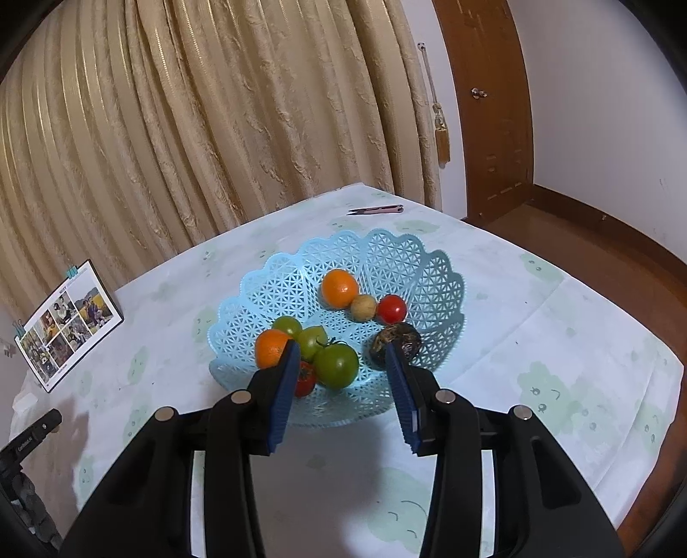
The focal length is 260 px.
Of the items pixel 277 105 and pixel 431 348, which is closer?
pixel 431 348

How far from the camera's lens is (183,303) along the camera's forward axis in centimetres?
36.3

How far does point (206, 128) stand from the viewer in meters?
0.643

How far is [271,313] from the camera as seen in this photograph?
0.861ft

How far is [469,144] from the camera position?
1.276 metres

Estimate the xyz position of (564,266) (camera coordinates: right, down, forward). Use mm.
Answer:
(1384, -89, 1191)

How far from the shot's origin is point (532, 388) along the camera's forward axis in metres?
0.147

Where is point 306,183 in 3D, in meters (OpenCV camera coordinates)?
(-0.113, -0.327, 0.842)

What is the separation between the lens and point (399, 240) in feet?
0.839

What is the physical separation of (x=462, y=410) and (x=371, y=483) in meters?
0.112

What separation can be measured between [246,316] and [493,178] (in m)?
1.868

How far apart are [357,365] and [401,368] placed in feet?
0.311

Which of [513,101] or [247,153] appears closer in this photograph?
[247,153]

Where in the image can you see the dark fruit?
(397, 344)

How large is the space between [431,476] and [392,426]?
48 mm

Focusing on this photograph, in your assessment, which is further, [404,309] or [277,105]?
[277,105]

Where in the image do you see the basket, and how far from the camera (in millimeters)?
[438,275], 215 millimeters

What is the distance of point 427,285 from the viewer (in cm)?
22.6

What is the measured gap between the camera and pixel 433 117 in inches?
42.25
